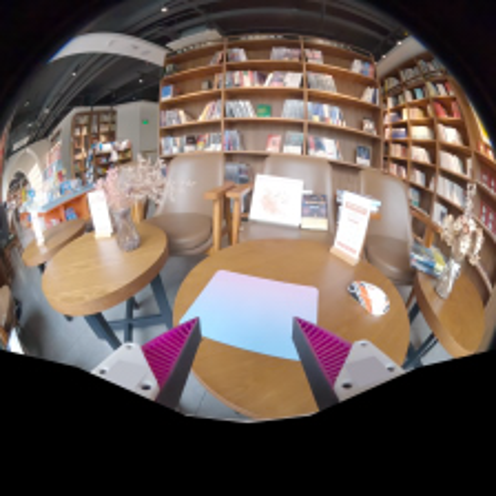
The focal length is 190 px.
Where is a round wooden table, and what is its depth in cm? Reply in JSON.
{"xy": [311, 266], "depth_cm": 54.3}
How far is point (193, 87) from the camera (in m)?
1.670
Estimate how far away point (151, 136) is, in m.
4.976
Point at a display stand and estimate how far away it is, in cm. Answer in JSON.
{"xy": [280, 202], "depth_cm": 109.1}
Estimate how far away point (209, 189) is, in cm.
119.6
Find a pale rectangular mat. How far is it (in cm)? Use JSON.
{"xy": [249, 308], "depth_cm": 39.5}
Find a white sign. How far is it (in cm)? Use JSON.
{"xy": [355, 224], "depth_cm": 52.7}
